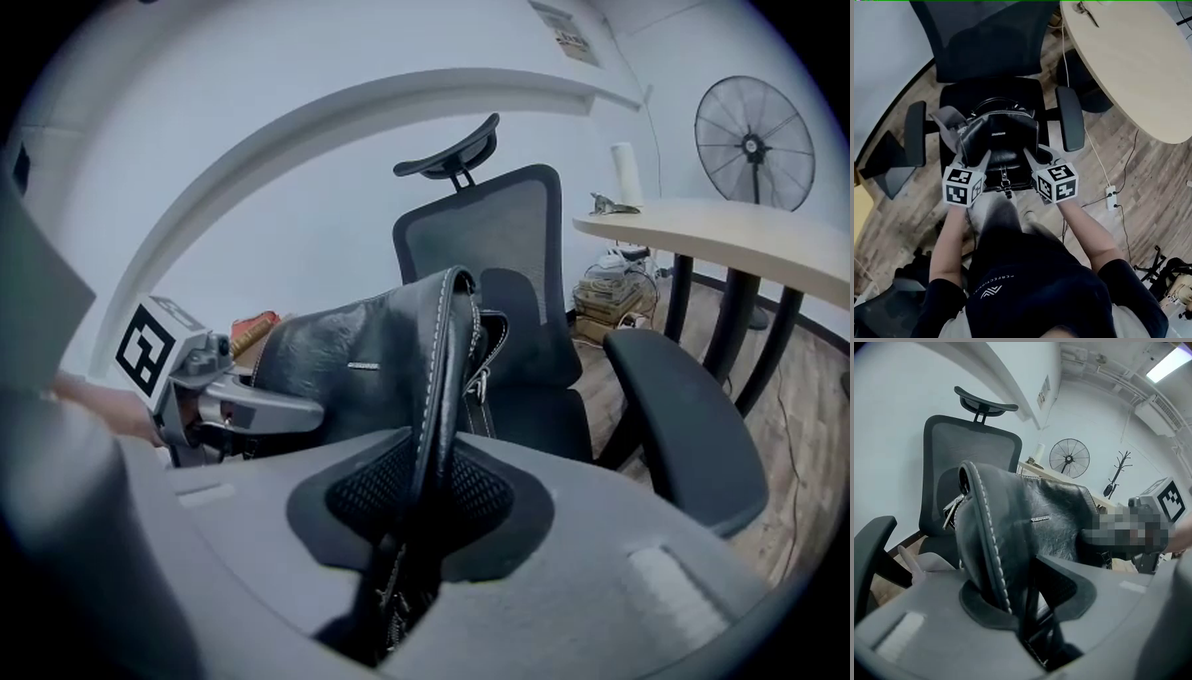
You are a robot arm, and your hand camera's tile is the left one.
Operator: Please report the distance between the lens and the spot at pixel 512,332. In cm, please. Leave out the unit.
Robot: 44.9
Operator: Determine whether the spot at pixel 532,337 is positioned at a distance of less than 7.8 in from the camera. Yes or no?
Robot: no
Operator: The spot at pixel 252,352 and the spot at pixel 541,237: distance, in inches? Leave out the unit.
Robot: 31.0
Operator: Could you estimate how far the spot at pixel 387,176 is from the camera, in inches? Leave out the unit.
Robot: 26.8
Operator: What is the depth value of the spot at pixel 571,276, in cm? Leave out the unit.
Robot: 101.0
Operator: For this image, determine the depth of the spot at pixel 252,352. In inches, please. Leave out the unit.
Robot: 17.5
